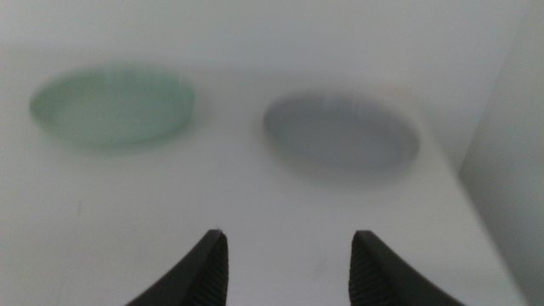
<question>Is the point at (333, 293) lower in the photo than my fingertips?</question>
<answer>Yep.</answer>
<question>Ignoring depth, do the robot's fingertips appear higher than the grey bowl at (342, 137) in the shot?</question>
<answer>Nope.</answer>
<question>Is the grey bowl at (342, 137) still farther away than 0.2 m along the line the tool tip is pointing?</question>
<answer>yep</answer>
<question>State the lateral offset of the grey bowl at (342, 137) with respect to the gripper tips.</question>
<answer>My estimate is 0.086 m to the right.</answer>
